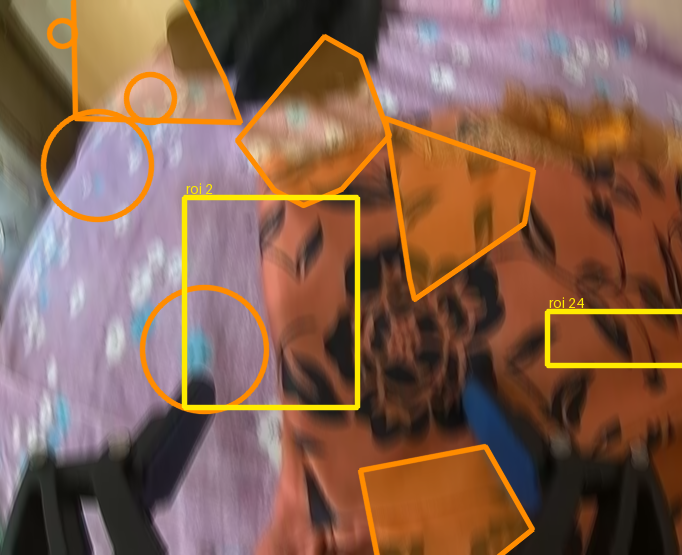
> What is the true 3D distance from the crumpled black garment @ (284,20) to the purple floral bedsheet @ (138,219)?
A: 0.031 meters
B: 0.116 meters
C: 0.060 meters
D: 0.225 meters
D: 0.225 meters
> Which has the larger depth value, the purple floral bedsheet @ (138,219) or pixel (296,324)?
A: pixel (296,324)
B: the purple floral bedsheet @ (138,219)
B: the purple floral bedsheet @ (138,219)
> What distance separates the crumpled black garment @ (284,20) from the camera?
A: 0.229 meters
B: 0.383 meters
A: 0.229 meters
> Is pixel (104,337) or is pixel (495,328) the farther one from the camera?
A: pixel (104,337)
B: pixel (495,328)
A: pixel (104,337)
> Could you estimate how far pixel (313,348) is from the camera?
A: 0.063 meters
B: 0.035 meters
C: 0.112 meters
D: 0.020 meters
C: 0.112 meters
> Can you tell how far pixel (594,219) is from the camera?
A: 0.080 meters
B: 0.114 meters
B: 0.114 meters
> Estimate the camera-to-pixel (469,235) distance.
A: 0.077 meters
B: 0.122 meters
B: 0.122 meters
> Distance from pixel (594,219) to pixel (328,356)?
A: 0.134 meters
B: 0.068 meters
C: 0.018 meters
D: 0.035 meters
A: 0.134 meters
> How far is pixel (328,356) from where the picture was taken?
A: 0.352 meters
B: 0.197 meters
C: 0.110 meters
C: 0.110 meters
